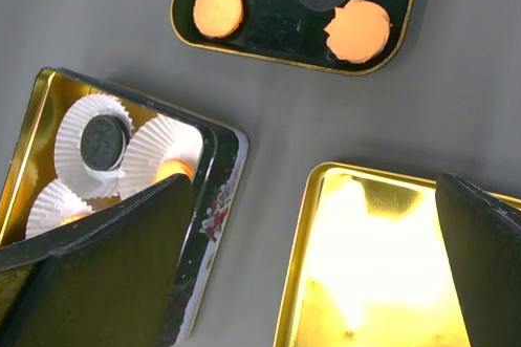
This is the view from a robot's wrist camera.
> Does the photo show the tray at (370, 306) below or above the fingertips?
below
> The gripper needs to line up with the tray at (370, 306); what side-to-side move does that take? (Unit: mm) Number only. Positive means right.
35
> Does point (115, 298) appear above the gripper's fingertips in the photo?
no
